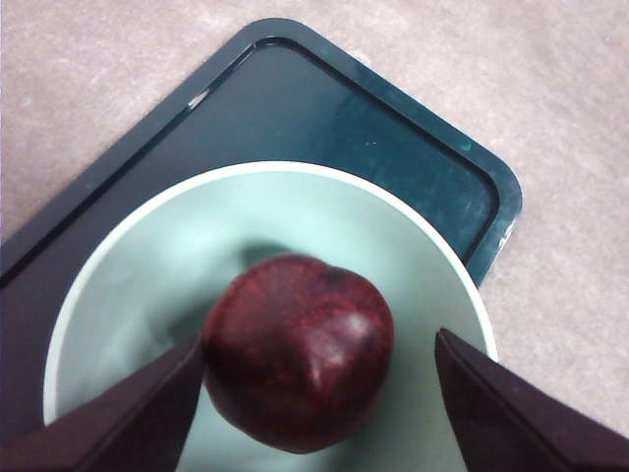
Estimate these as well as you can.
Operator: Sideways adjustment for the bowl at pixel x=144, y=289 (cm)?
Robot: Something like 5.8 cm left.
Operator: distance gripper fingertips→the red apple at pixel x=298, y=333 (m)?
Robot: 0.010 m.
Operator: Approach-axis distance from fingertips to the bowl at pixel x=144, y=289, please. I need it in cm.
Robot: About 2.3 cm.
